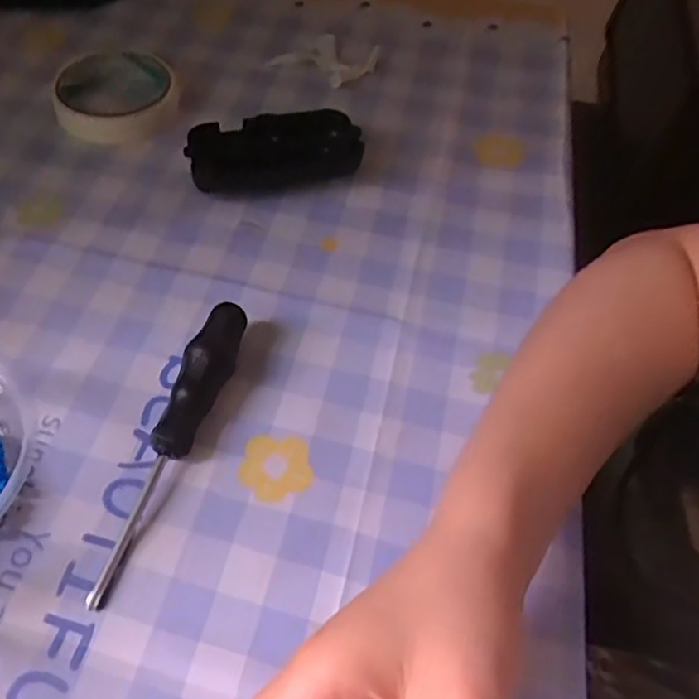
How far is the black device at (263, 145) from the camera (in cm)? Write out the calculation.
Edge pixels: (190, 164), (362, 139)
Real size across the line of sight ≈ 11.5 cm
Apparent size = √((362 − 190)² + (164 − 139)²) = 174 px
Focal length ≈ 660 px
Depth = focal length × real size / apparent size = 660 × 11.5 / 174 = 43.6 cm
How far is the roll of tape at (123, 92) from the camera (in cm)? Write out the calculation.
Edge pixels: (52, 97), (179, 97)
Real size across the line of sight ≈ 9.1 cm
Apparent size = 179 − 52 = 127 px
Depth = focal length × real size / apparent size = 660 × 9.1 / 127 = 47.3 cm
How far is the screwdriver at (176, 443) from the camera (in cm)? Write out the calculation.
Edge pixels: (236, 304), (85, 605)
Real size across the line of sight ≈ 16.1 cm
Apparent size = √((236 − 85)² + (605 − 304)²) = 337 px
Depth = focal length × real size / apparent size = 660 × 16.1 / 337 = 31.5 cm
